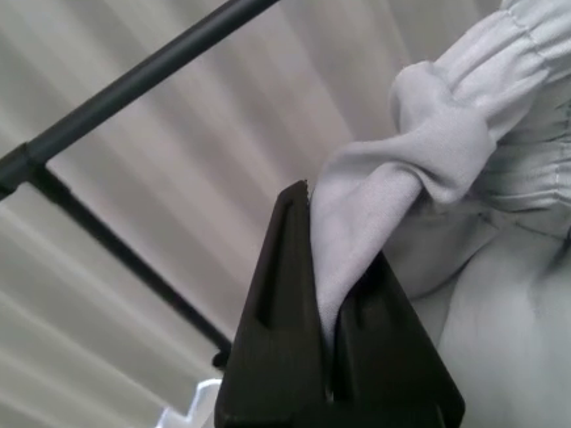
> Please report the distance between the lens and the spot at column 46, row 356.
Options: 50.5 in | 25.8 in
50.5 in
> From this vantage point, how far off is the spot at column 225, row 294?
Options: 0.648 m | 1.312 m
1.312 m
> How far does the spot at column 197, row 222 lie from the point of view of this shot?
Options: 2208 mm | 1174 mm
1174 mm
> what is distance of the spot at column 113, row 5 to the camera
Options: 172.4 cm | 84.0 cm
84.0 cm
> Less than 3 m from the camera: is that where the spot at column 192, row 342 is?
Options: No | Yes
Yes
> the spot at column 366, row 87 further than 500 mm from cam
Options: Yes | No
Yes
